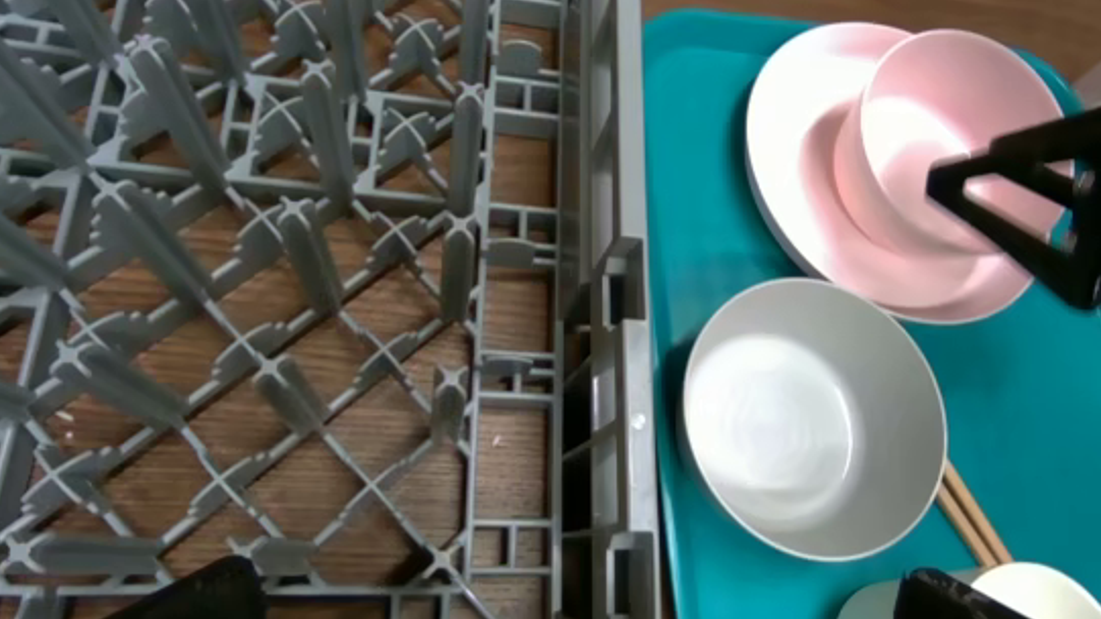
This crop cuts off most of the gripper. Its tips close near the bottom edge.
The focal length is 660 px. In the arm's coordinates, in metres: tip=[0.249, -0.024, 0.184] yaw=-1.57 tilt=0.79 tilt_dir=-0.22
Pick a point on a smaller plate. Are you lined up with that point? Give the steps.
Smaller plate: at (798, 129)
Spot straight below the gripper: (478, 577)
Gap right in the image ~ 0.165 m
Gap up in the image ~ 0.241 m
Image right, in the arm's axes = (cos(yaw), sin(yaw)) = (cos(-1.57), sin(-1.57)) = (0.001, -1.000)
Image up, in the arm's axes = (-sin(yaw), cos(yaw)) = (1.000, 0.001)
Move = gap right * image right + gap up * image up = 0.165 * (0.001, -1.000) + 0.241 * (1.000, 0.001) = (0.241, -0.165) m
Target = tip + move = (0.249, -0.024) + (0.241, -0.165) = (0.490, -0.189) m
Length of the move = sqrt(0.241**2 + (-0.165)**2) = 0.292 m
Lined up (within 0.02 m)? 0.292 >= 0.02, so no
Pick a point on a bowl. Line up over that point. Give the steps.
Bowl: at (813, 416)
Spot straight below the gripper: (478, 577)
Gap right in the image ~ 0.157 m
Gap up in the image ~ 0.076 m
Image right, in the arm's axes = (cos(yaw), sin(yaw)) = (cos(-1.57), sin(-1.57)) = (0.001, -1.000)
Image up, in the arm's axes = (-sin(yaw), cos(yaw)) = (1.000, 0.001)
Move = gap right * image right + gap up * image up = 0.157 * (0.001, -1.000) + 0.076 * (1.000, 0.001) = (0.076, -0.157) m
Target = tip + move = (0.249, -0.024) + (0.076, -0.157) = (0.325, -0.181) m
Length of the move = sqrt(0.076**2 + (-0.157)**2) = 0.174 m
Lined up to begin with (within 0.02 m)? 0.174 >= 0.02, so no
